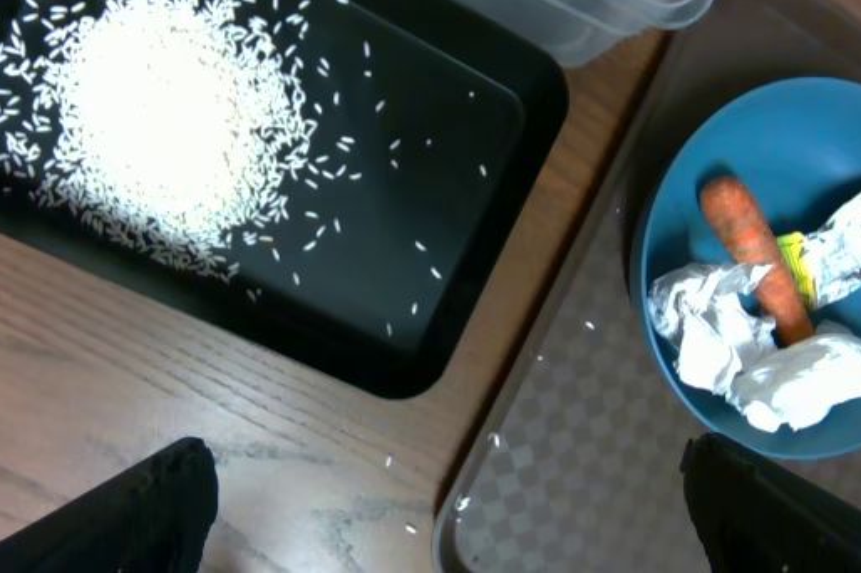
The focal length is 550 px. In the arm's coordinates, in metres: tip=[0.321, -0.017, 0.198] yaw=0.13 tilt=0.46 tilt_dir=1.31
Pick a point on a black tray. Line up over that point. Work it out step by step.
Black tray: at (459, 171)
Where the gripper would land: (372, 322)
Error right in the image ≈ 0.048 m
Error up in the image ≈ 0.083 m
Image right, in the arm's axes = (cos(yaw), sin(yaw)) = (cos(0.13), sin(0.13)) = (0.992, 0.130)
Image up, in the arm's axes = (-sin(yaw), cos(yaw)) = (-0.130, 0.992)
Move = error right · image right + error up · image up = 0.048 · (0.992, 0.130) + 0.083 · (-0.130, 0.992) = (0.037, 0.089) m
Goal = tip + move = (0.321, -0.017) + (0.037, 0.089) = (0.358, 0.072) m
Distance to move = √(0.037² + 0.089²) = 0.096 m
Lined up already (within 0.02 m)? 0.096 ≥ 0.02, so no
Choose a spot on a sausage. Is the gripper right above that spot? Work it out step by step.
Sausage: at (747, 248)
Where the gripper would land: (372, 322)
Error right in the image ≈ 0.207 m
Error up in the image ≈ 0.042 m
Image right, in the arm's axes = (cos(yaw), sin(yaw)) = (cos(0.13), sin(0.13)) = (0.992, 0.130)
Image up, in the arm's axes = (-sin(yaw), cos(yaw)) = (-0.130, 0.992)
Move = error right · image right + error up · image up = 0.207 · (0.992, 0.130) + 0.042 · (-0.130, 0.992) = (0.200, 0.069) m
Goal = tip + move = (0.321, -0.017) + (0.200, 0.069) = (0.521, 0.052) m
Distance to move = √(0.200² + 0.069²) = 0.212 m
Lined up (within 0.02 m)? 0.212 ≥ 0.02, so no
